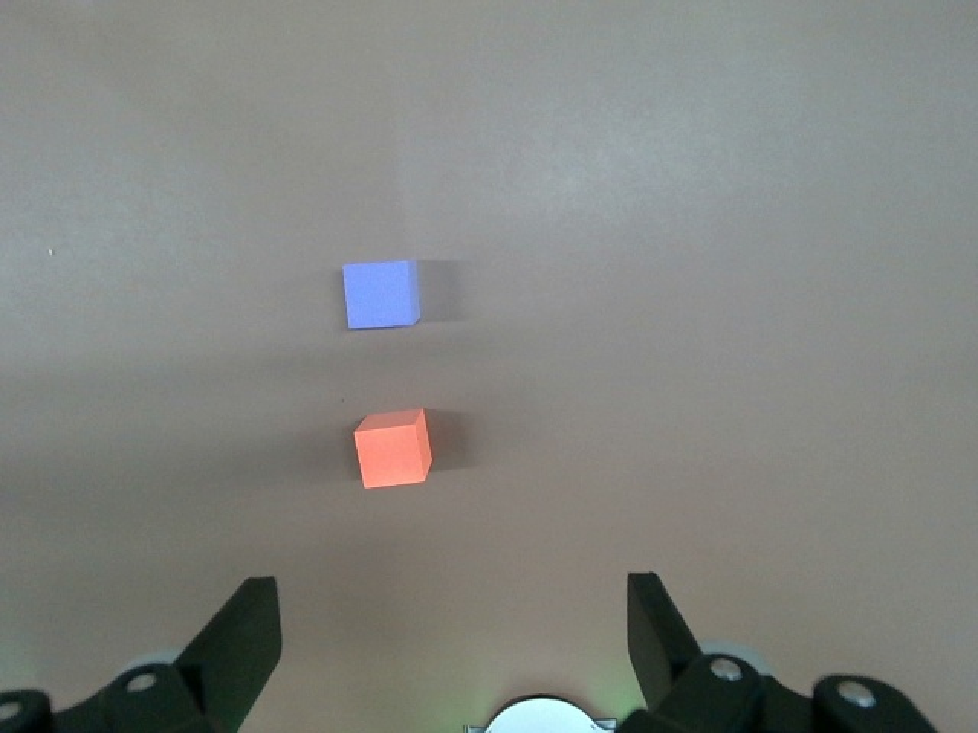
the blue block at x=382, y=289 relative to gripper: left 87 millimetres, then up 88 millimetres, then forward 398 millimetres
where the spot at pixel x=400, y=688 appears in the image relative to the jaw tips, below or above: below
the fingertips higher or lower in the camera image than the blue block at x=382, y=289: lower
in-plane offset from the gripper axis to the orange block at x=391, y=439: left 83 millimetres, then down 56 millimetres
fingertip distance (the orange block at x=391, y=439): 421 millimetres
